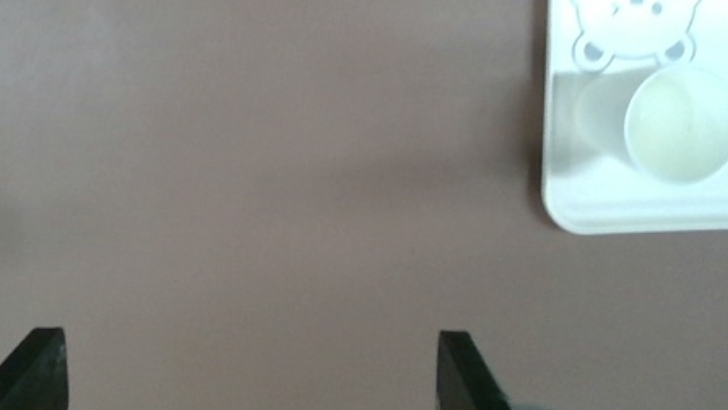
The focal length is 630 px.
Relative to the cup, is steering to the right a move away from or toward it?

Toward

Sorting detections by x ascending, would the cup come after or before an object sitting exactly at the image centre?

After

